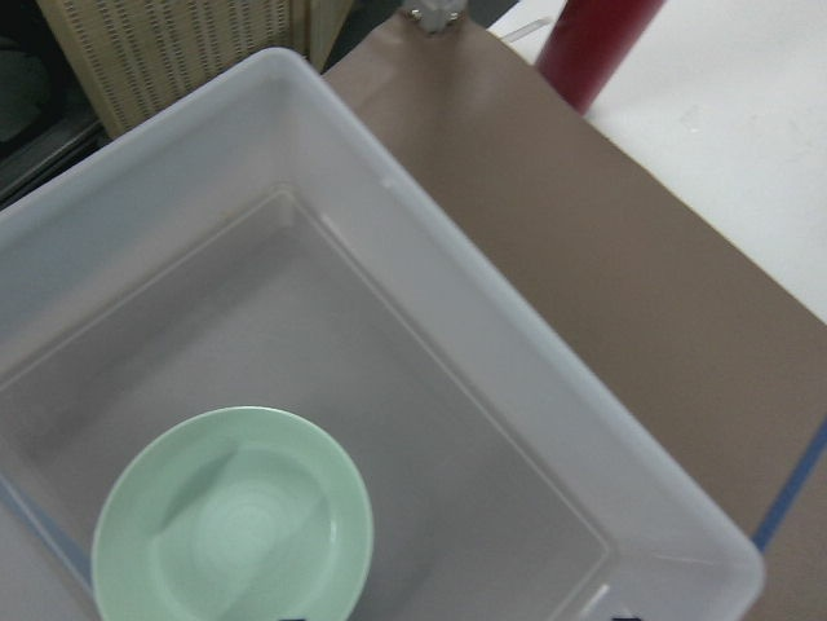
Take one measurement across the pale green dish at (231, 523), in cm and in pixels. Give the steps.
Actual size ≈ 11.8 cm
Opposite edges: (101, 513), (371, 513)
Size in pixels = 371 − 101 = 270 px
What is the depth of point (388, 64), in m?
0.407
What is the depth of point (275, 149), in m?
0.332
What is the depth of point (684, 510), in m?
0.265
